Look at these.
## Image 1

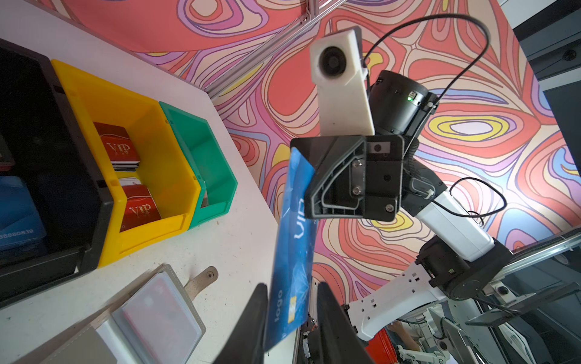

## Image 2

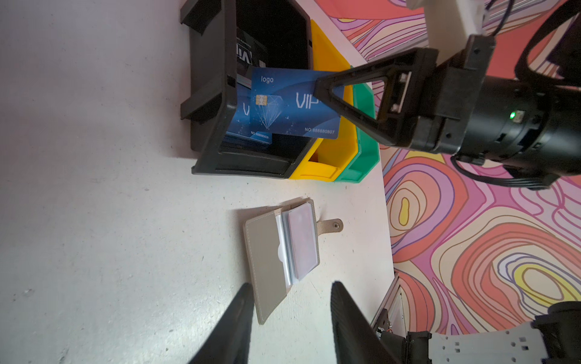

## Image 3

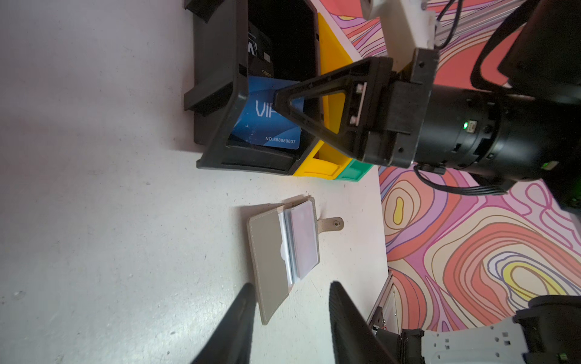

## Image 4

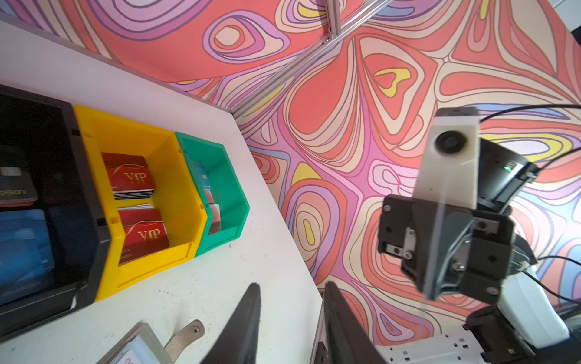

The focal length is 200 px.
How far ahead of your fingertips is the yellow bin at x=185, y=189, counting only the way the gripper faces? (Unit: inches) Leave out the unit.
8.0

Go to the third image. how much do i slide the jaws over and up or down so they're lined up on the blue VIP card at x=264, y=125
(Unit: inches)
0.9 to the left, 1.8 up

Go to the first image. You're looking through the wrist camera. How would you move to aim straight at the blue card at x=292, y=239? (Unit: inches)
0.0 to the right, 0.6 up

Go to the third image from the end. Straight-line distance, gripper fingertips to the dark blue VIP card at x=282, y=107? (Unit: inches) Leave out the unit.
5.8

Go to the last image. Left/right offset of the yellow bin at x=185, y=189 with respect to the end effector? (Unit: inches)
6.1 to the left

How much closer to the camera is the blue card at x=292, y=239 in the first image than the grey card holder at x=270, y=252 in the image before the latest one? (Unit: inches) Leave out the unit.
5.2

